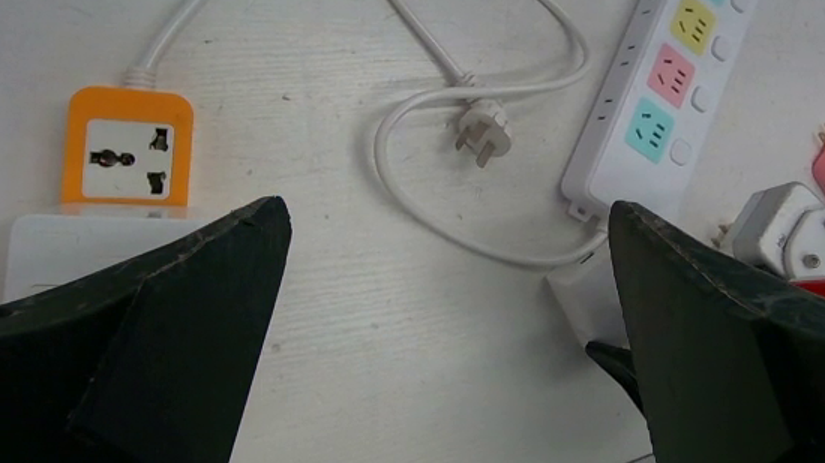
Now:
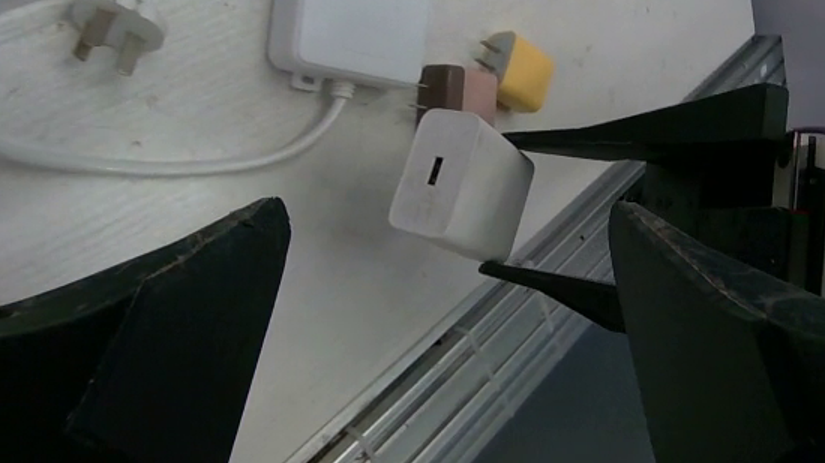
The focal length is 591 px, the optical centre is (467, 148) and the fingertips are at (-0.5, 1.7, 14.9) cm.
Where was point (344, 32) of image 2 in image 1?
[623, 182]
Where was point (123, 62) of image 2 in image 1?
[480, 158]
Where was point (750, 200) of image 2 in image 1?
out of view
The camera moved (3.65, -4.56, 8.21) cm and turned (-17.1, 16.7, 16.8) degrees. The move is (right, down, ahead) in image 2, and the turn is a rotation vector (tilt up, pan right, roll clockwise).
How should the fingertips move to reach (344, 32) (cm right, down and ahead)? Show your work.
Same point in image 1: (623, 182)
Lens distortion: small
Without the rotation = (623, 182) rotated by (17.1, -16.7, -16.8) degrees = (428, -16)
Parallax in x = 428 - 344 = 84 px
Pixels from centre = 428 - 467 = -39 px
Depth = (focal length × move right - pixels from centre × move ahead) / parallax = (591 × 3.65 - (-39) × 8.21) / 84 = (2157.15 - (-320.19)) / 84 = 2477.34 / 84 = 29.5 cm
Right of the camera = (x - centre x) × depth / focal length = (344 - 467) × 29.5 / 591 = -6.1 cm
Down from the camera = (y - centre y) × depth / focal length = (32 - 148) × 29.5 / 591 = -5.8 cm
Offset = (right, down, depth) - fingertips = (-6.1, -5.8, 29.5) - (-0.5, 1.7, 14.9) = (-5.6, -7.5, 14.6) cm
Between the fingers? no
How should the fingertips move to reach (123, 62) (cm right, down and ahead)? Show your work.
Same point in image 1: (480, 158)
Lens distortion: small
Without the rotation = (480, 158) rotated by (17.1, -16.7, -16.8) degrees = (277, -2)
Parallax in x = 277 - 123 = 154 px
Pixels from centre = 277 - 467 = -190 px
Depth = (focal length × move right - pixels from centre × move ahead) / parallax = (591 × 3.65 - (-190) × 8.21) / 154 = (2157.15 - (-1559.9)) / 154 = 3717.05 / 154 = 24.1 cm
Right of the camera = (x - centre x) × depth / focal length = (123 - 467) × 24.1 / 591 = -14.0 cm
Down from the camera = (y - centre y) × depth / focal length = (62 - 148) × 24.1 / 591 = -3.5 cm
Offset = (right, down, depth) - fingertips = (-14.0, -3.5, 24.1) - (-0.5, 1.7, 14.9) = (-13.5, -5.2, 9.2) cm
Between the fingers? no
